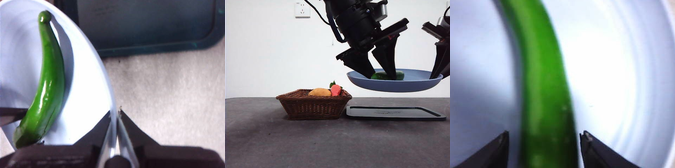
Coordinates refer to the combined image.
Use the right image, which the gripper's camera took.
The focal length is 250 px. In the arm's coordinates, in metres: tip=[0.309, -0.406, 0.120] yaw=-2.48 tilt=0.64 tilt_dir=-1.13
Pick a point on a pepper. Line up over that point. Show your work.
Pepper: pixel (541, 95)
Where the gripper would land: (536, 144)
Error right in the picture ≈ 0.004 m
Error up in the picture ≈ 0.035 m
Picture right, in the arm's axes = (cos(yaw), sin(yaw)) = (cos(-2.48), sin(-2.48)) = (-0.789, -0.614)
Picture up, in the arm's axes = (-sin(yaw), cos(yaw)) = (0.614, -0.789)
Move = error right × picture right + error up × picture up = 0.004 × (-0.789, -0.614) + 0.035 × (0.614, -0.789) = (0.018, -0.030) m
Goal = tip + move = (0.309, -0.406) + (0.018, -0.030) = (0.327, -0.436) m
Distance to move = √(0.018² + (-0.030)²) = 0.035 m
Lined up before moving (within 0.02 m)? 0.035 ≥ 0.02, so no
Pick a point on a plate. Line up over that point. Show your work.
Plate: pixel (624, 67)
Where the gripper would land: (536, 144)
Error right in the picture ≈ 0.072 m
Error up in the picture ≈ 0.062 m
Picture right, in the arm's axes = (cos(yaw), sin(yaw)) = (cos(-2.48), sin(-2.48)) = (-0.789, -0.614)
Picture up, in the arm's axes = (-sin(yaw), cos(yaw)) = (0.614, -0.789)
Move = error right × picture right + error up × picture up = 0.072 × (-0.789, -0.614) + 0.062 × (0.614, -0.789) = (-0.019, -0.093) m
Goal = tip + move = (0.309, -0.406) + (-0.019, -0.093) = (0.290, -0.499) m
Distance to move = √((-0.019)² + (-0.093)²) = 0.095 m
Lined up before moving (within 0.02 m)? 0.095 ≥ 0.02, so no
